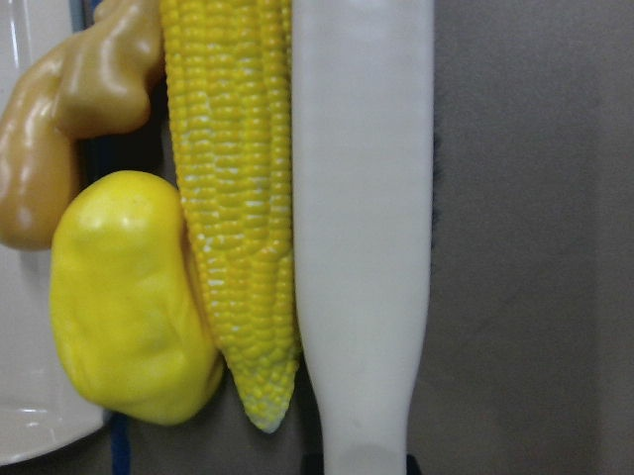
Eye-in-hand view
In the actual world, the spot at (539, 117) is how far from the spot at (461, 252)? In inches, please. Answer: 2
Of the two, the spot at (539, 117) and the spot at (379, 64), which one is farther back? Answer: spot at (539, 117)
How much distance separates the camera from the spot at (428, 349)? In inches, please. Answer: 7
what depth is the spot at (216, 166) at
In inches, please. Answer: 6
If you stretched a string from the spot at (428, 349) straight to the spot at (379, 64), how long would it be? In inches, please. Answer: 5
